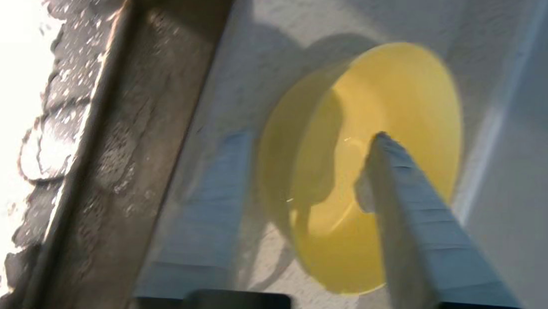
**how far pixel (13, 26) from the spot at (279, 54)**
25.9 centimeters

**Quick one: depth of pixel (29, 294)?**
31.1 centimeters

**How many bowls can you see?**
You can see one bowl.

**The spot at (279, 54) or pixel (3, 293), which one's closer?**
the spot at (279, 54)

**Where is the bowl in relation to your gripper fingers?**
The bowl is between your gripper fingers, with one finger reaching over its inside.

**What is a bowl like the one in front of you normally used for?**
holding food

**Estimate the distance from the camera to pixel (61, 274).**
31.4 centimeters

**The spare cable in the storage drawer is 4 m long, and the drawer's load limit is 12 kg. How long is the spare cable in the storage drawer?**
4 m

